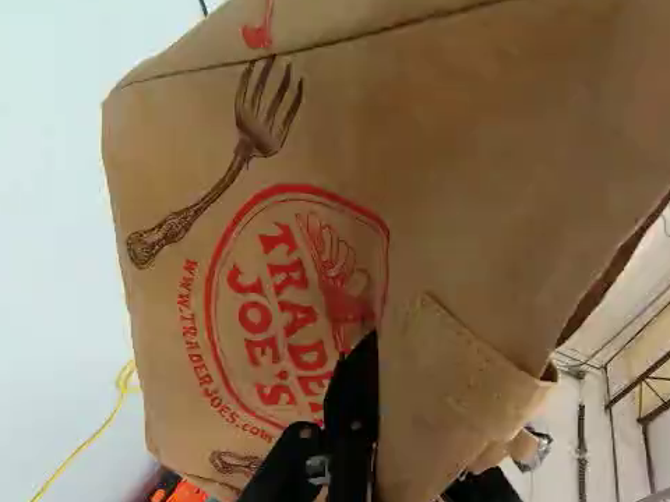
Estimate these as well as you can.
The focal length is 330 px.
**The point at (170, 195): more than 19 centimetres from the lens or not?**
No.

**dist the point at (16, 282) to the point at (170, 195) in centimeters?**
93 centimetres.

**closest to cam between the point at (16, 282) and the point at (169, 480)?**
The point at (16, 282).

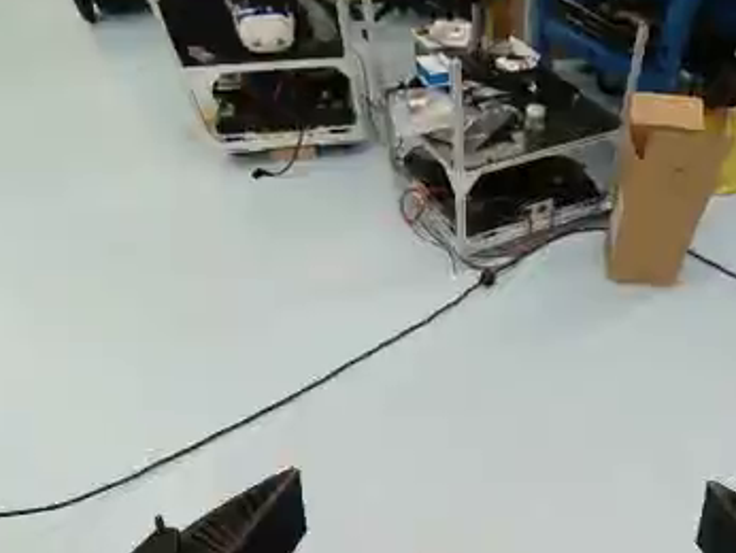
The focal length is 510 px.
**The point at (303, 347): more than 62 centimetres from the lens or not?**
Yes.

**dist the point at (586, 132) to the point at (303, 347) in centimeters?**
94 centimetres.

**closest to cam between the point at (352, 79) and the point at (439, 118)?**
The point at (439, 118).

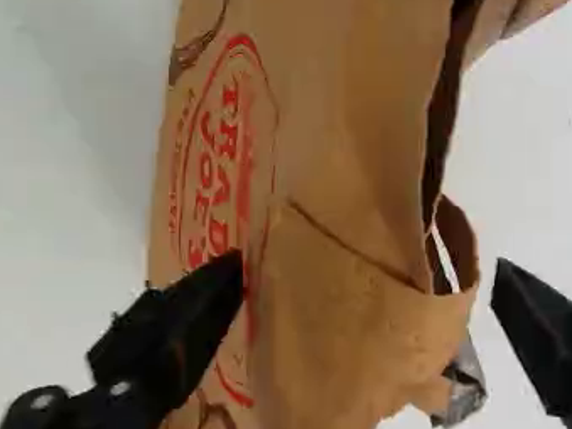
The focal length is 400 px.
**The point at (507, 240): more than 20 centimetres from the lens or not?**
Yes.

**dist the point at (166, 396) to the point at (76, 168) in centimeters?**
32 centimetres.

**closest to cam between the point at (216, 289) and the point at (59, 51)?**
The point at (216, 289).

